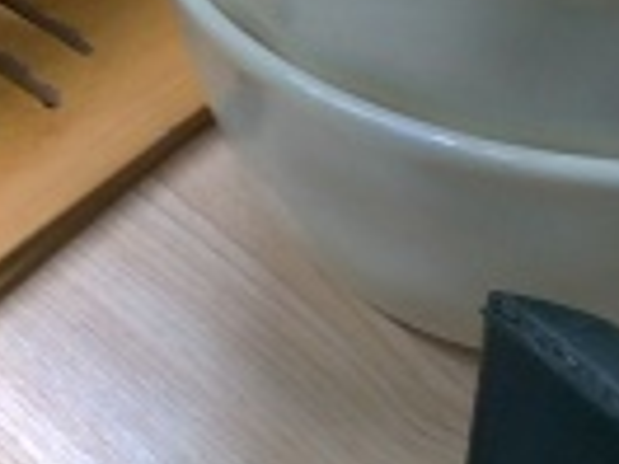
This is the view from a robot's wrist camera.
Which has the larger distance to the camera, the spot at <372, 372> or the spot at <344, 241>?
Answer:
The spot at <372, 372>
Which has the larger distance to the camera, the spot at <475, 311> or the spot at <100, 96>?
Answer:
The spot at <100, 96>
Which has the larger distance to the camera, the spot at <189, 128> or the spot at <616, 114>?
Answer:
The spot at <189, 128>
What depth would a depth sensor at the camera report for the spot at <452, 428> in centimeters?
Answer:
Approximately 16.0 centimeters
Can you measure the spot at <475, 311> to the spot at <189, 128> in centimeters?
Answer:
Approximately 7.8 centimeters
